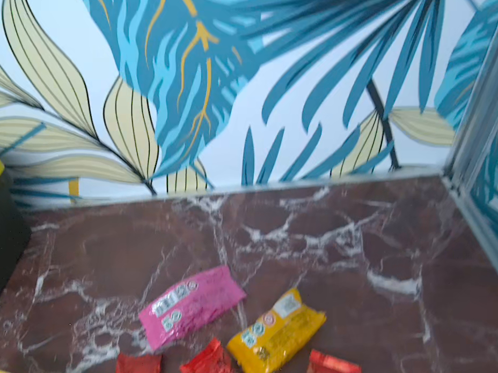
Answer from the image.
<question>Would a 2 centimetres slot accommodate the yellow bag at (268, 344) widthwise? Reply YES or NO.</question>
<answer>NO</answer>
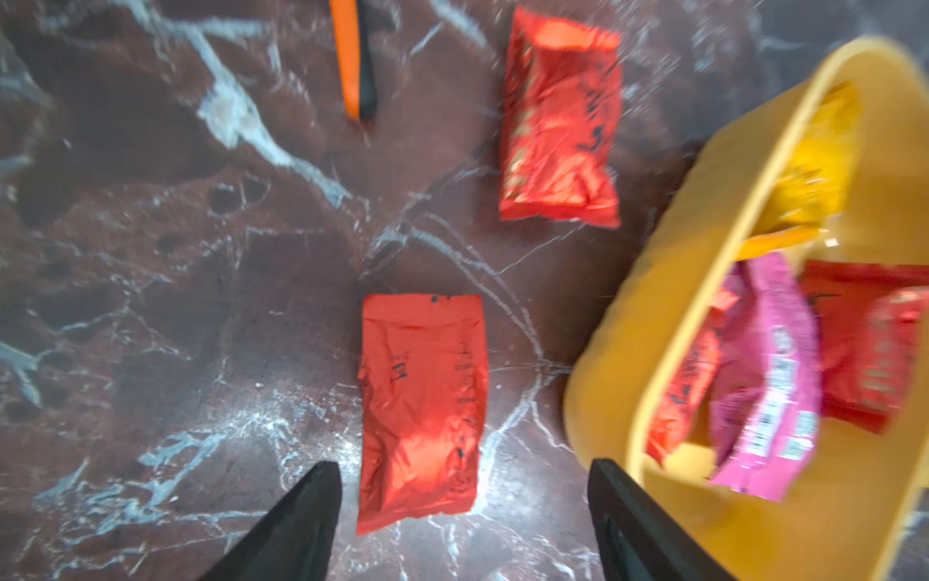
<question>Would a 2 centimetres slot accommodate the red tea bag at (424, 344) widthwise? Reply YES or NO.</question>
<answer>NO</answer>
